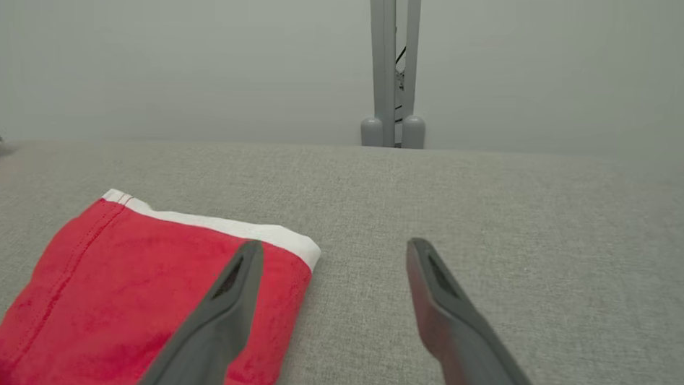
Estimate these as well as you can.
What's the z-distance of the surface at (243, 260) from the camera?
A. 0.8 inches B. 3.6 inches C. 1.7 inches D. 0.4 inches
B
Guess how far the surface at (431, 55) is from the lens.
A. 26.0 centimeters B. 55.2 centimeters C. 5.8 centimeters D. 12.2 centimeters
B
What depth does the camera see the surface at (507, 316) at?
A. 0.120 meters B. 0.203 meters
B
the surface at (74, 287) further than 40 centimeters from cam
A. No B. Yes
A
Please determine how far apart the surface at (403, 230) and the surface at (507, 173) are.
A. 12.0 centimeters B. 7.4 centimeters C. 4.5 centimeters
A
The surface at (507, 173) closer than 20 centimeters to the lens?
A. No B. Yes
A
